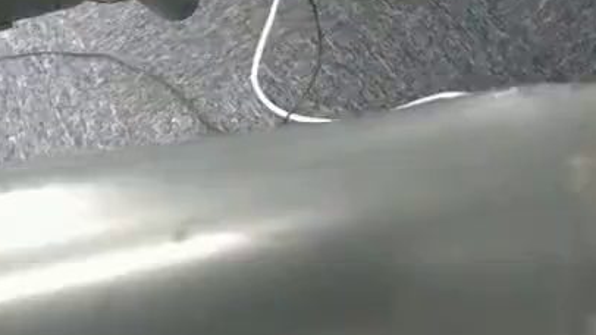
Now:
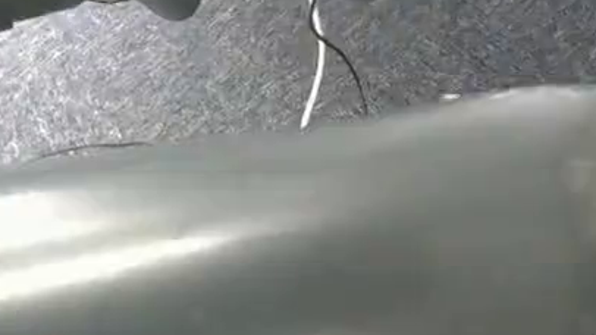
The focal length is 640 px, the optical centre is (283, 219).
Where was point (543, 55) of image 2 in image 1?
[496, 1]
